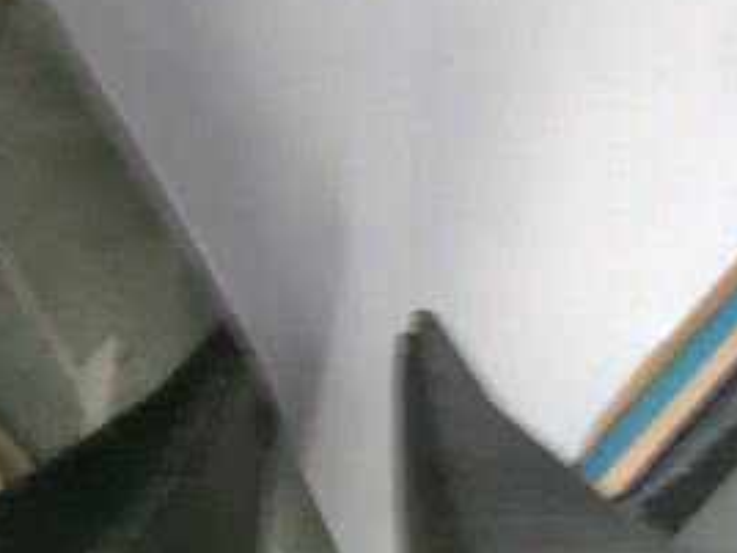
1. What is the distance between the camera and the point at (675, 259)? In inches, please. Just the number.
14.0
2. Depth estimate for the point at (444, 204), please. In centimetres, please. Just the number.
27.1
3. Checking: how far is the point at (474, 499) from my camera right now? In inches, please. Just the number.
3.4
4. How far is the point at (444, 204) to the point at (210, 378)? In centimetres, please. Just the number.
16.0
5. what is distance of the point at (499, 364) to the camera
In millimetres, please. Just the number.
317
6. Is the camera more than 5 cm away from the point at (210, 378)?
Yes
